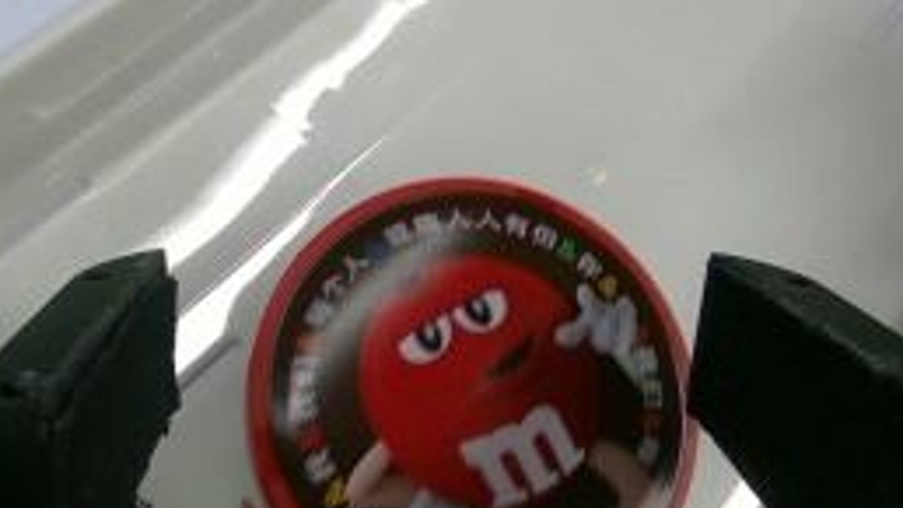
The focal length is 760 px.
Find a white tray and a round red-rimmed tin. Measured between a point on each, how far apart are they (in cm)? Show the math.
White tray: at (740, 33), depth ≈ 22.7 cm
Round red-rimmed tin: at (474, 236), depth ≈ 11.3 cm
Offset across the image ≈ 11.5 cm
Depth offset = 22.7 - 11.3 = 11.4 cm
Distance = √(offset across the image² + depth offset²) = √(11.5² + 11.4²) = 16.2 cm
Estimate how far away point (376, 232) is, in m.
0.11
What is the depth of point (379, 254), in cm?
11.0
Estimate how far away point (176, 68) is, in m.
0.20
